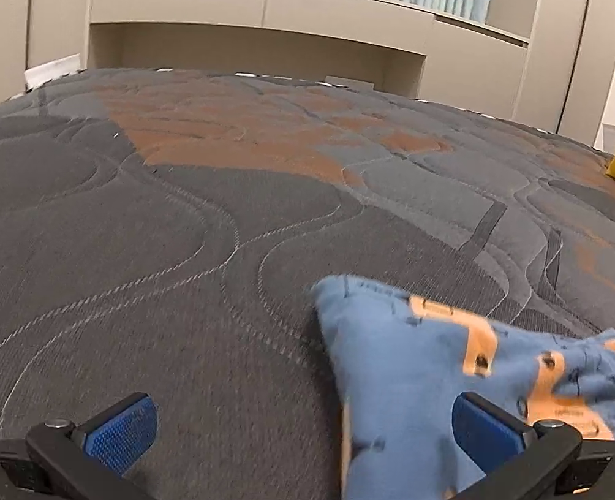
Operator: Could you estimate how far the point at (203, 2) is from the camera?
Robot: Roughly 1.48 m from the viewpoint.
Operator: Estimate depth: the point at (36, 412).
Robot: Close to 0.16 m.
Operator: how far behind the point at (151, 273), depth-wise, is the point at (492, 53)?
Robot: The gap is 1.39 m.
Operator: What's the distance from my viewpoint to the point at (245, 19)?
Robot: It's about 1.53 m away.
